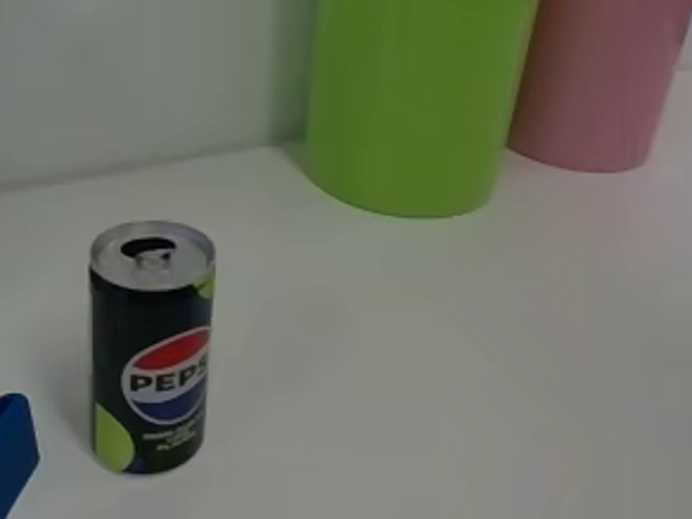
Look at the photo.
To pick up the can @ (152, 344), how wide is it across (centimeters)?
4.9
Which is closer to where the photo was taken from, the green bin @ (423, 31) or the can @ (152, 344)?
can
Give the true size of the can @ (152, 344) along its longest axis. (Unit: centimeters)
11.1
